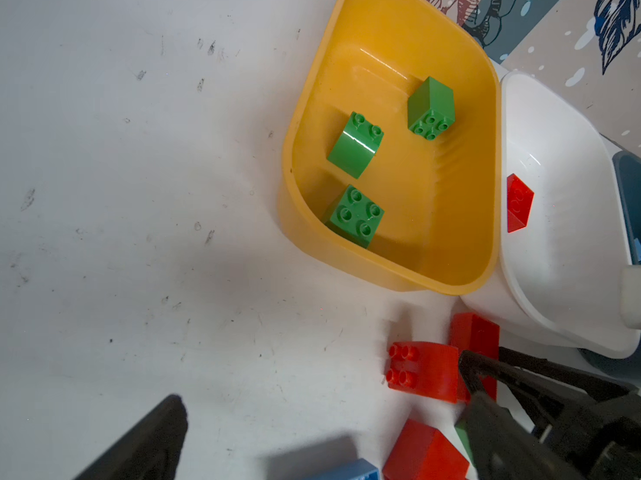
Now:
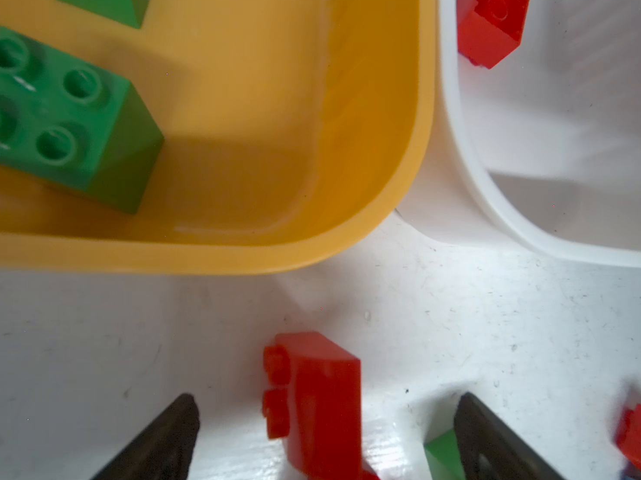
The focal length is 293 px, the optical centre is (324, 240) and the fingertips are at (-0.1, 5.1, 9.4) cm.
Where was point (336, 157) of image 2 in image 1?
[436, 259]
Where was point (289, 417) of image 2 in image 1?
[417, 376]
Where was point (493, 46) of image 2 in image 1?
[512, 223]
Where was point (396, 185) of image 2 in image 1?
[483, 278]
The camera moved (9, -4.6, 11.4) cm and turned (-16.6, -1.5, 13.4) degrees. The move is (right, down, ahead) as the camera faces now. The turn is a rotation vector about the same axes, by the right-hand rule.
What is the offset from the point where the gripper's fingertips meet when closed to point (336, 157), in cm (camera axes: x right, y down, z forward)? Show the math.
In image 1: (436, 259)
Lens distortion: small
Corrected for the turn = (436, 259) rotated by (16.6, 1.5, -13.4) degrees = (440, 144)
Disparity in x = 440 - 336 = 104 px
Pixels from centre = 440 - 324 = 116 px
Depth = (focal length * move right - pixels from centre * move ahead) / disparity = (293 * 9 - 116 * 11.4) / 104 = (2637 - 1322.4) / 104 = 1314.6 / 104 = 12.6 cm
Right of the camera ≈ 0.5 cm
Down from the camera ≈ -3.4 cm
From the fingertips = (right, down, depth) - fingertips = (0.5, -3.4, 12.6) - (-0.1, 5.1, 9.4) = (0.6, -8.5, 3.2) cm
Between the fingers? no
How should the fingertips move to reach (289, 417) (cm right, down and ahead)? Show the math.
In image 1: (417, 376)
Lens distortion: small
Corrected for the turn = (417, 376) rotated by (16.6, 1.5, -13.4) degrees = (436, 261)
Disparity in y = 261 - 417 = -156 px
Pixels from centre = 261 - 240 = 21 px
Depth = (focal length * move down - pixels from centre * move ahead) / disparity = (293 * (-4.6) - 21 * 11.4) / (-156) = (-1347.8 - 239.4) / (-156) = -1587.2 / (-156) = 10.2 cm
Right of the camera ≈ -1.2 cm
Down from the camera ≈ 5.8 cm
From the fingertips = (right, down, depth) - fingertips = (-1.2, 5.8, 10.2) - (-0.1, 5.1, 9.4) = (-1.1, 0.7, 0.8) cm
Between the fingers? yes
